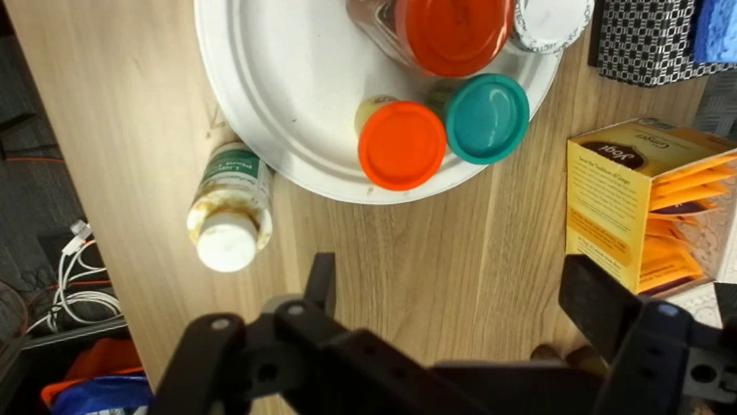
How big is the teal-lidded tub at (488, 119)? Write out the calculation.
Physical size ≈ 5.0 cm
Edge pixels: (486, 74), (486, 164)
Apparent size = 164 - 74 = 90 px
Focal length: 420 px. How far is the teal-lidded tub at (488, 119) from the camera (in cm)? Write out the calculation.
Distance = focal length × physical size / apparent size = 420 × 5.0 / 90 = 23.3 cm
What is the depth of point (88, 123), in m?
0.247
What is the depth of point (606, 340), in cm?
13.0
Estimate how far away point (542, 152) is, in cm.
32.2
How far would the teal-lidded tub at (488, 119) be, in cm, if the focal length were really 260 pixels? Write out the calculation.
Distance = focal length × physical size / apparent size = 260 × 5.0 / 90 = 14.4 cm
